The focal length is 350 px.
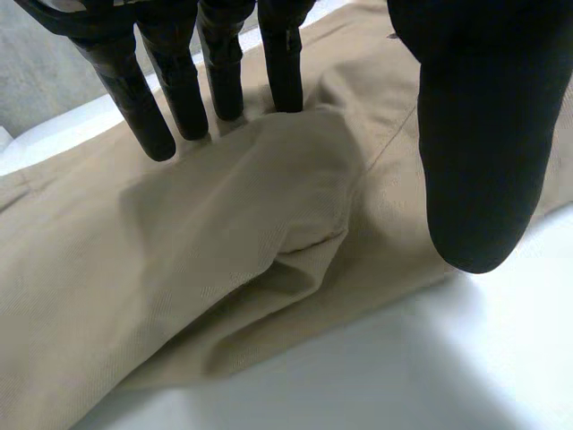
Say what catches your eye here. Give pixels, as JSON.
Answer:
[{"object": "shorts", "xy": [225, 270]}]

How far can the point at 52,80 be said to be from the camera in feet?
1.909

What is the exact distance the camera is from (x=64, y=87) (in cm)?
59.2

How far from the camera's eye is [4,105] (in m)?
0.579

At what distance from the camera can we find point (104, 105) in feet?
1.889

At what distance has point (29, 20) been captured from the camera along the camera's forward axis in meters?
0.535

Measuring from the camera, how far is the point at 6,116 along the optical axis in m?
0.586

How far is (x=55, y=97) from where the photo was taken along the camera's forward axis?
23.47 inches

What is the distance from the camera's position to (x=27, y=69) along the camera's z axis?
565 mm
